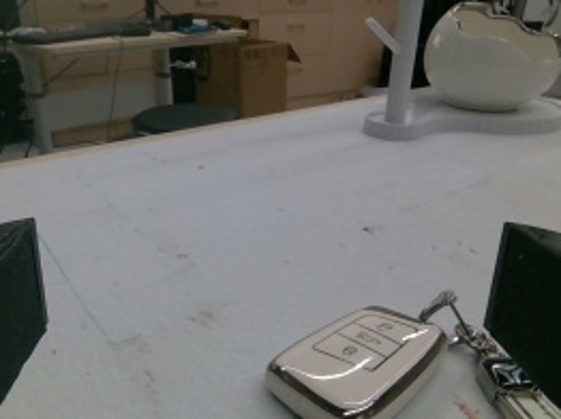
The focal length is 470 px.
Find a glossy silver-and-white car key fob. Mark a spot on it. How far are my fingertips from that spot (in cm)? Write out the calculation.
Where the fingertips would meet: pixel (258, 244), depth: about 11.4 cm
Glossy silver-and-white car key fob: pixel (356, 368), depth: about 16.0 cm
Forward = object depth - fingertip depth = 16.0 - 11.4 = 4.6 cm
Right of the fingertips: about 3.8 cm
Down from the fingertips: about 4.6 cm
Straight-line distance = sqrt(forward^2 + right^2 + down^2) = sqrt(4.6^2 + 3.8^2 + 4.6^2) = 7.5 cm
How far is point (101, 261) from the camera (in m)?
0.26
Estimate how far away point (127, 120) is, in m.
2.04
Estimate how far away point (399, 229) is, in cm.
28.7
